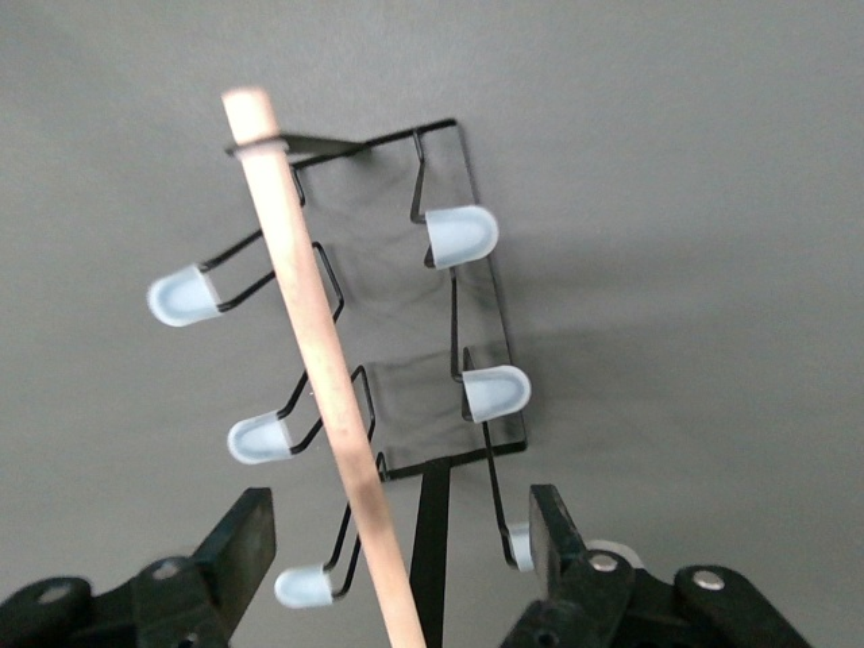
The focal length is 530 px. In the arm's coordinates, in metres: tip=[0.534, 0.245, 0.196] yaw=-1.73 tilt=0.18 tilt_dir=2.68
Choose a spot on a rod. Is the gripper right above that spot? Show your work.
Rod: at (317, 351)
Going straight down, the gripper lands at: (436, 345)
Error right in the image ≈ -0.030 m
Error up in the image ≈ 0.050 m
Image right, in the arm's axes = (cos(yaw), sin(yaw)) = (cos(-1.73), sin(-1.73)) = (-0.159, -0.987)
Image up, in the arm's axes = (-sin(yaw), cos(yaw)) = (0.987, -0.159)
Move = error right * image right + error up * image up = -0.030 * (-0.159, -0.987) + 0.050 * (0.987, -0.159) = (0.054, 0.022) m
Goal = tip + move = (0.534, 0.245) + (0.054, 0.022) = (0.588, 0.267) m
Length of the move = sqrt(0.054^2 + 0.022^2) = 0.058 m
Lined up (within 0.02 m)? 0.058 >= 0.02, so no
